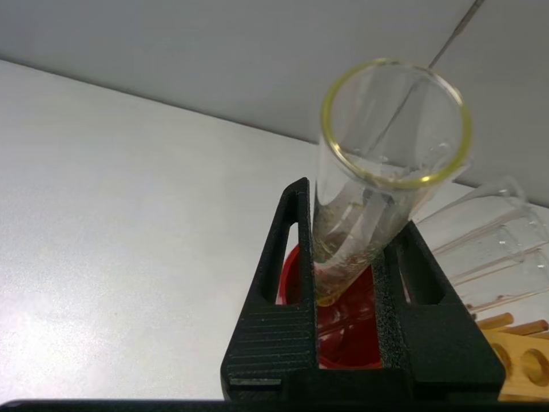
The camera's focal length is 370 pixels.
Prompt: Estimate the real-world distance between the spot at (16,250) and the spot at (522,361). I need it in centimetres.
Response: 34.5 centimetres

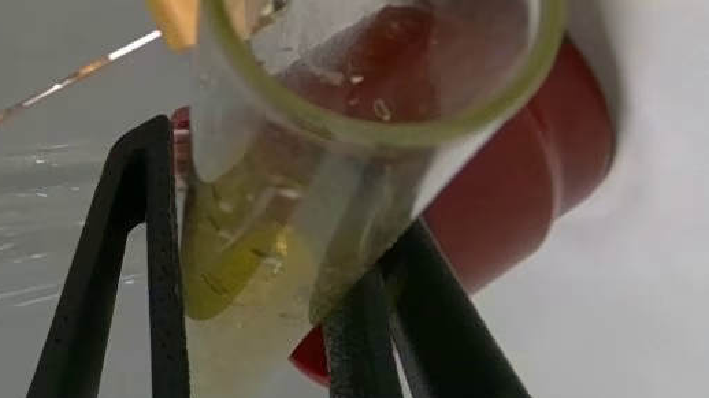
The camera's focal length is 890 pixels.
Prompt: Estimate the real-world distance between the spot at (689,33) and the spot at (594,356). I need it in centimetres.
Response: 13.3 centimetres

